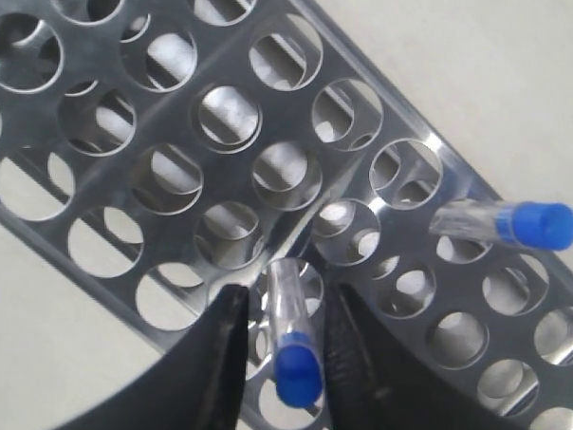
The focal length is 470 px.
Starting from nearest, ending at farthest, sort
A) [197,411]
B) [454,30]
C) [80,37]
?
[197,411], [80,37], [454,30]

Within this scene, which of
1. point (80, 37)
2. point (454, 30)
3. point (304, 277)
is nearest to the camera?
point (80, 37)

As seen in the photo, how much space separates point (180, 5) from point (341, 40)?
0.153ft

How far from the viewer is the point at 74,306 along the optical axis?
23.4 centimetres

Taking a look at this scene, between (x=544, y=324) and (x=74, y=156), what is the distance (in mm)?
159

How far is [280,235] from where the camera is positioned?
0.478 feet

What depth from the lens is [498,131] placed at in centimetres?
23.4

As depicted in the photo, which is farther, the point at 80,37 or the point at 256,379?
the point at 256,379

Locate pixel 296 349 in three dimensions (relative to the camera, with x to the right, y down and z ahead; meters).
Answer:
(0.003, 0.034, 0.120)

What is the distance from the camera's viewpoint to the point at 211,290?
0.484ft

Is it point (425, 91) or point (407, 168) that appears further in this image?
point (425, 91)

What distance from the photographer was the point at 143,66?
0.14 m

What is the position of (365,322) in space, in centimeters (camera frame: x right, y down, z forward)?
(1.6, 2.2, 9.6)

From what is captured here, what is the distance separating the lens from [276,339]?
5.02 inches

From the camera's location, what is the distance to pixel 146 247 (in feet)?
0.47

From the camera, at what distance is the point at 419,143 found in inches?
5.54

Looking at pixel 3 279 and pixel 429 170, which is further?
pixel 3 279

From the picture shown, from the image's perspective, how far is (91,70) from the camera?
0.430 ft

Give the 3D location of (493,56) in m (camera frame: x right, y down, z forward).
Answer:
(0.101, -0.077, 0.226)

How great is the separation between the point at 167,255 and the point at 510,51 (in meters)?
0.19

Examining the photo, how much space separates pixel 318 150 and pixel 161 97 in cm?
4.8

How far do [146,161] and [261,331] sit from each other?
0.07 m
